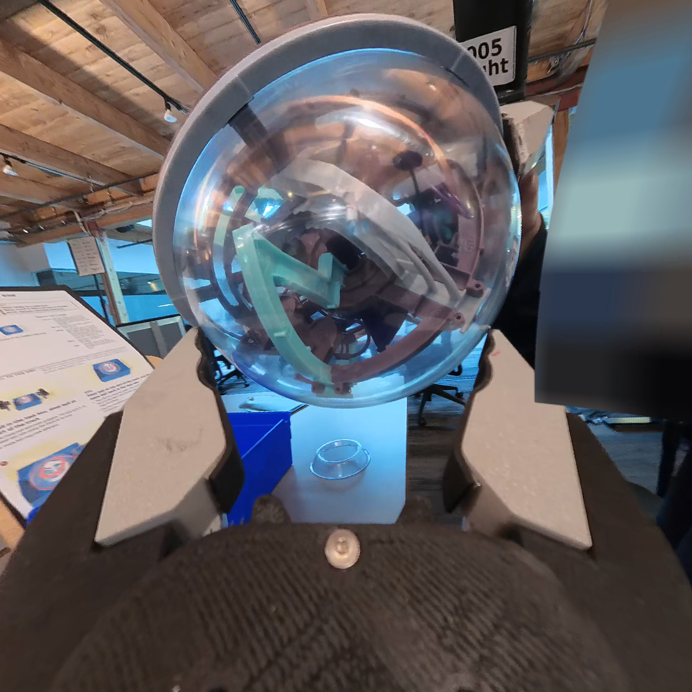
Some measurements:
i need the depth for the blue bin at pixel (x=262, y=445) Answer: around 17.7in
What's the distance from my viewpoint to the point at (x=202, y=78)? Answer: around 107.4in
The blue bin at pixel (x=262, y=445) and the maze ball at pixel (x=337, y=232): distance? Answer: around 16.7in
